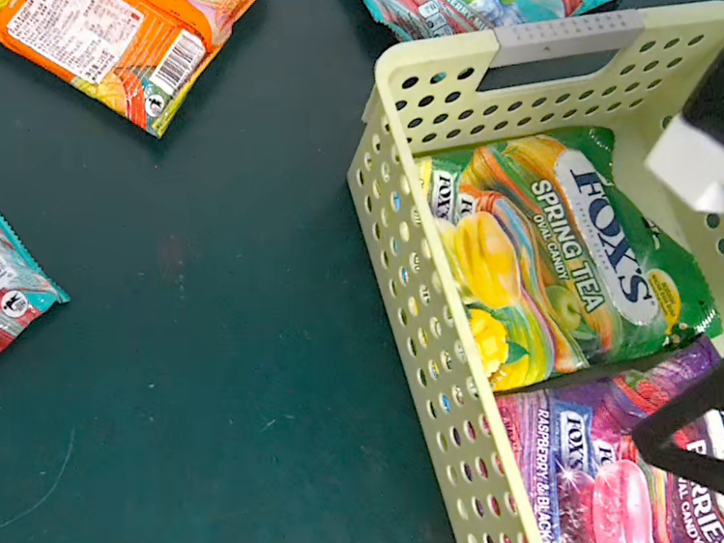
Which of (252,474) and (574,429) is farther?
(574,429)

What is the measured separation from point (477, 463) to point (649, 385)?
0.116 meters

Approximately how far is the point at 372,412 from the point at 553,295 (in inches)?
4.26

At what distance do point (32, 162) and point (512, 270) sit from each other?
0.829 ft

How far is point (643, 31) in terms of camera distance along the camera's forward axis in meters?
0.356

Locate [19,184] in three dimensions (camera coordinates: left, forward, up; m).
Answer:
(0.176, 0.312, 0.043)

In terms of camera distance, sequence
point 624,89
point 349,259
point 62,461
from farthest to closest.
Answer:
1. point 624,89
2. point 349,259
3. point 62,461

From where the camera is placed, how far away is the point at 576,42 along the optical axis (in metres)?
0.342

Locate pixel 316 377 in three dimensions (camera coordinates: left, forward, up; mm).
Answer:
(24, 323, -50)

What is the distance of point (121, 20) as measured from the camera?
13.59 inches

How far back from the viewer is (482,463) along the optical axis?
0.278 metres

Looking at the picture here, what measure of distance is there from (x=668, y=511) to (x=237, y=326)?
0.699 ft

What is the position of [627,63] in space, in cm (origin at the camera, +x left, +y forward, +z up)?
(-13.0, 37.5, 9.8)

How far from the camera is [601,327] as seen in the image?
14.03 inches

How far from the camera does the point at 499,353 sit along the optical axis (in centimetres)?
33.2

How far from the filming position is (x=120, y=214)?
322 mm

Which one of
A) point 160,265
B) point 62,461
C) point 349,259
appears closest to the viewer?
point 62,461

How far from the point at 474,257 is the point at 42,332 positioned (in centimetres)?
21.8

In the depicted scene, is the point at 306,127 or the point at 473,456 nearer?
the point at 473,456

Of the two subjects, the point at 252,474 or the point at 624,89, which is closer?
the point at 252,474

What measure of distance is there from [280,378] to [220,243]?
0.239 ft

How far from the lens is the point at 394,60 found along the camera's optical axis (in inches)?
11.93

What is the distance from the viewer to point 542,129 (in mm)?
407
